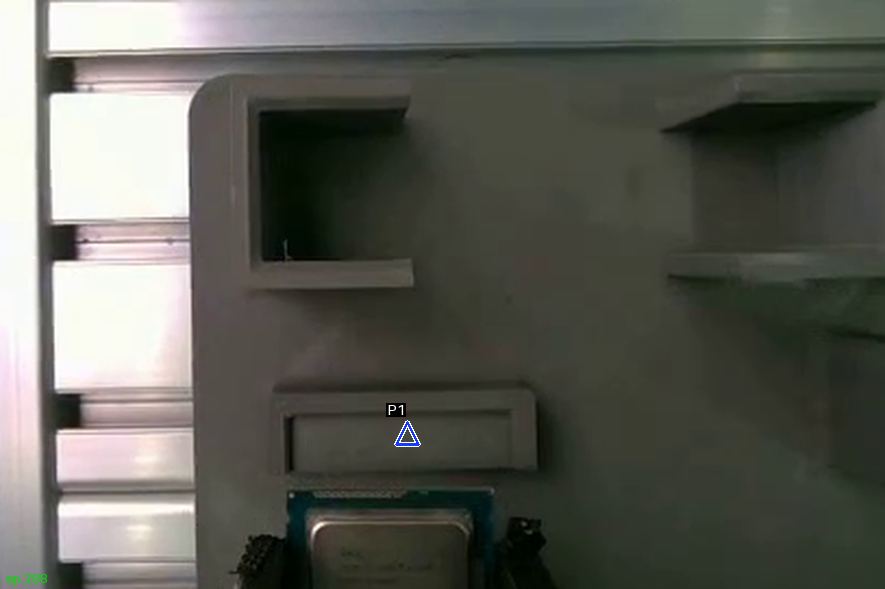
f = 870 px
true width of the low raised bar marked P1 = 1.8 centimeters
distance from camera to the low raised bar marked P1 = 18.8 centimeters
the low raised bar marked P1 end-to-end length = 5.5 centimeters
